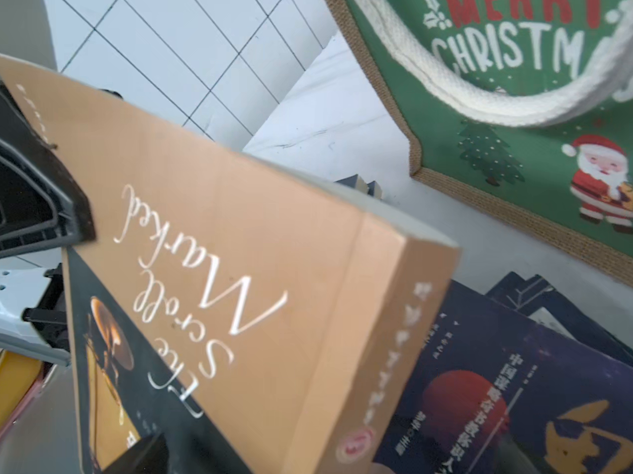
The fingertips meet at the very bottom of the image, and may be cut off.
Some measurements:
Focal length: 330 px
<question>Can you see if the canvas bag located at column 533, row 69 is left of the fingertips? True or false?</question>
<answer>false</answer>
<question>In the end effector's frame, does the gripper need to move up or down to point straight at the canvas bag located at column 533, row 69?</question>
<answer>up</answer>
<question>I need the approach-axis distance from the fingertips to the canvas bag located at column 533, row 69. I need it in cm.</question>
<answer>11.8 cm</answer>
